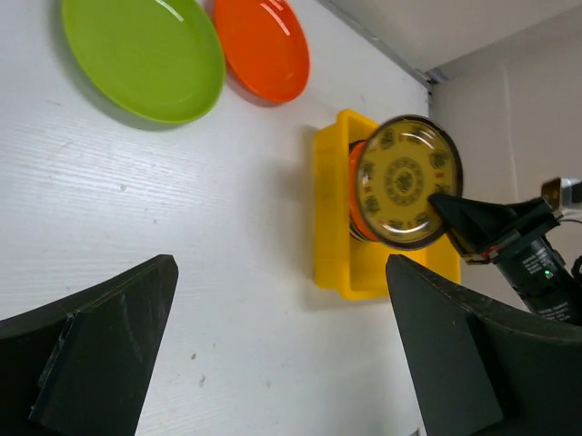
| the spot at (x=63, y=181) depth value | 28 cm. |
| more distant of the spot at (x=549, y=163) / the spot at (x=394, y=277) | The spot at (x=549, y=163). |
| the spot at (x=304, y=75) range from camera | 47 cm. |
